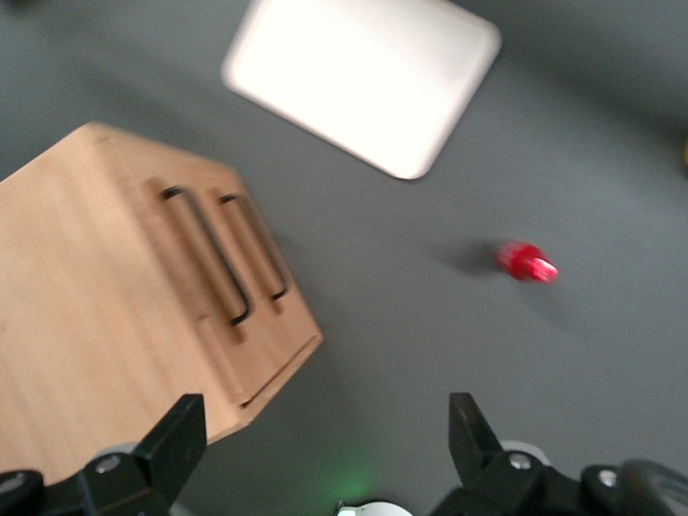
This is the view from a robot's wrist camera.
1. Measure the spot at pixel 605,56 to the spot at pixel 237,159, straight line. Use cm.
61.0
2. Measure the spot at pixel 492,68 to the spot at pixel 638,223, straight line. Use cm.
32.9
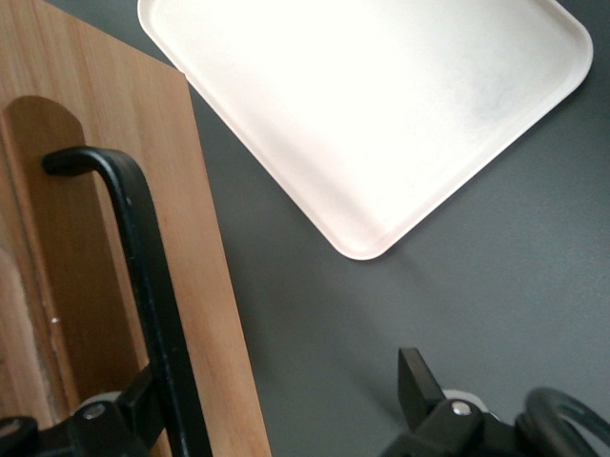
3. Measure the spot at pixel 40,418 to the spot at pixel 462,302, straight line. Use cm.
32.6
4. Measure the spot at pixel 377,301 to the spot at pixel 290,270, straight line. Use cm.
9.7
